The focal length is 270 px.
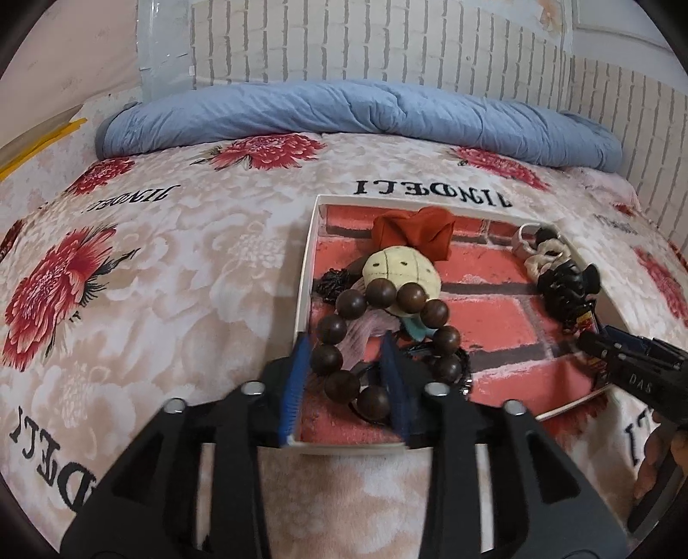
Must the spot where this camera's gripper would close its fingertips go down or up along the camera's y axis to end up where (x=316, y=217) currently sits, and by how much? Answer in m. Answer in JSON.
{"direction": "up", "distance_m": 0.090}

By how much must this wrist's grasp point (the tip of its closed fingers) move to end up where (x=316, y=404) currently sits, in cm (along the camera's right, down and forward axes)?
(-1.6, 4.4, 1.5)

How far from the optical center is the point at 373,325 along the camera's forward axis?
0.169 m

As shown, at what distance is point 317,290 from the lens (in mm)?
204

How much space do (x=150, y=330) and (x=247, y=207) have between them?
0.198 m

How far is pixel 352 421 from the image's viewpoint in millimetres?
138

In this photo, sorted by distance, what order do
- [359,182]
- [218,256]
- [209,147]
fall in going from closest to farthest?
[218,256] < [359,182] < [209,147]

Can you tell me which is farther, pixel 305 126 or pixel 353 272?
pixel 305 126

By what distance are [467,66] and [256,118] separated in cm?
93.5

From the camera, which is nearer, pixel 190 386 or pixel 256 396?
pixel 256 396

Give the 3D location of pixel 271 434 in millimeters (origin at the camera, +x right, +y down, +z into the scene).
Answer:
(-21, 46, 64)

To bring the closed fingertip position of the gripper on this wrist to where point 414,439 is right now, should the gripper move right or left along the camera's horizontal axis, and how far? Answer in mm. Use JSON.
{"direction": "right", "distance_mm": 20}

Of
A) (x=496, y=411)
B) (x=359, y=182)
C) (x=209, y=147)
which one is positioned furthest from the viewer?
(x=209, y=147)

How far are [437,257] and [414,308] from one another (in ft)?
0.247

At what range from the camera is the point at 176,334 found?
174mm

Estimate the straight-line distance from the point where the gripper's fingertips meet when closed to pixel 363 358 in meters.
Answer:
0.046

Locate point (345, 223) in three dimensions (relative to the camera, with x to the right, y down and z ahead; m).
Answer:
(0.001, -0.055, 0.287)

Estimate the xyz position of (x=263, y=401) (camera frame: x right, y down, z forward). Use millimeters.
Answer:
(-25, 40, 74)

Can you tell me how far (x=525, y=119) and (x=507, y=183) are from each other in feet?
1.513

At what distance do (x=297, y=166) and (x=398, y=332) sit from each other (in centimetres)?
37.3

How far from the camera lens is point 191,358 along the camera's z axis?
161 millimetres

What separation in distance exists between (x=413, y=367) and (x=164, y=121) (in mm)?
861

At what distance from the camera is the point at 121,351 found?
0.502 ft

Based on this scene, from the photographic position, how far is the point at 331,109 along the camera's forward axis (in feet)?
1.953

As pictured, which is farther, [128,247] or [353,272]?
[128,247]

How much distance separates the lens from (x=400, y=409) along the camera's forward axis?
0.252 feet

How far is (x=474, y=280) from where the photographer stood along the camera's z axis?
23.5 cm
